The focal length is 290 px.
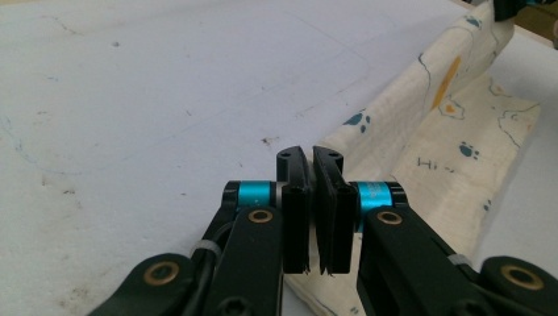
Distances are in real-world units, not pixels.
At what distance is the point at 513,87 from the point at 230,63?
12.48 inches

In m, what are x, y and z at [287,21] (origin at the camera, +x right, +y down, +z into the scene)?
(0.009, -0.153, 0.320)

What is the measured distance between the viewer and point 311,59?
276mm

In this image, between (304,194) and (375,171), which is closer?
(304,194)

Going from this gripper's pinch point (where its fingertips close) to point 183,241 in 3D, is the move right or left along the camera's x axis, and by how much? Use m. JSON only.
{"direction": "left", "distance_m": 0.057}

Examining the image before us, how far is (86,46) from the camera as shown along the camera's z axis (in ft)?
0.740

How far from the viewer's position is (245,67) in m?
0.247

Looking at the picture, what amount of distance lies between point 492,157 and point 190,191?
0.759 ft

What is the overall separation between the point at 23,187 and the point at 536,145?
378 mm

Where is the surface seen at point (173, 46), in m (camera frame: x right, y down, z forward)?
(-0.092, -0.097, 0.247)

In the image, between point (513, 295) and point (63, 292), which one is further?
point (63, 292)

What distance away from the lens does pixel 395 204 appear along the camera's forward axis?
0.258 ft

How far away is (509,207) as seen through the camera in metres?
0.199

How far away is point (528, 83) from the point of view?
335 millimetres

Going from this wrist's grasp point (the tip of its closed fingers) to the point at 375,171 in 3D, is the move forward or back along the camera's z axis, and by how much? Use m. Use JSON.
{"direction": "forward", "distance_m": 0.065}

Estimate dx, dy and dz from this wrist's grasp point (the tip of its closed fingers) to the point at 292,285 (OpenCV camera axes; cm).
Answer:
(-0.4, 4.7, 0.8)

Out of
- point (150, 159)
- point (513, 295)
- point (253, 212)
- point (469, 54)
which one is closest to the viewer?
point (513, 295)

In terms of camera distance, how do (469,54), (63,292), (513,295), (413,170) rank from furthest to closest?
(469,54) > (413,170) > (63,292) > (513,295)

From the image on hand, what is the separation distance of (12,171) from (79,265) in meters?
0.069

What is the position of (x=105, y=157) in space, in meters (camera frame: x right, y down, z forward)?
(-0.100, 0.000, 0.164)

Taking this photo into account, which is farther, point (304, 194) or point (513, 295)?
point (304, 194)

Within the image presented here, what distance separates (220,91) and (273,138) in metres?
0.060

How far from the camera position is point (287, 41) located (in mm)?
291

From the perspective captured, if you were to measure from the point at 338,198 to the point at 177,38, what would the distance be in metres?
0.240

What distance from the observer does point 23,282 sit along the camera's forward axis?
0.119 m

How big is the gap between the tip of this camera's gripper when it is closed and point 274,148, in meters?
0.082

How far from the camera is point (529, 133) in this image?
264mm
